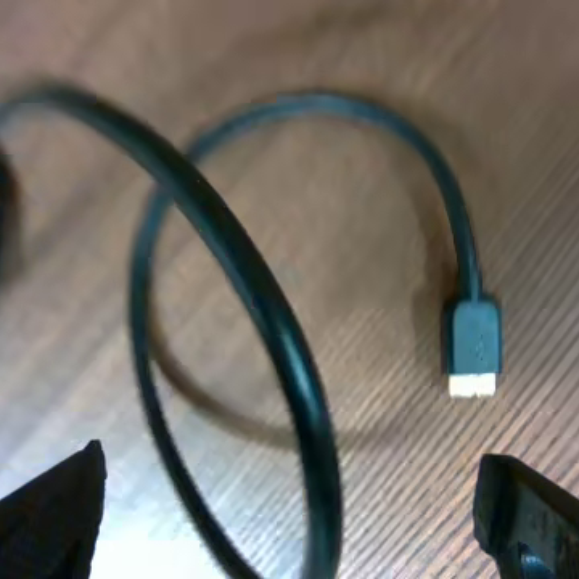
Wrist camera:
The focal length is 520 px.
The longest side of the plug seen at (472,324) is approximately 2.7 centimeters.
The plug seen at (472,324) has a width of 1.5 centimeters.
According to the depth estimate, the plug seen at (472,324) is 14.0 centimeters from the camera.
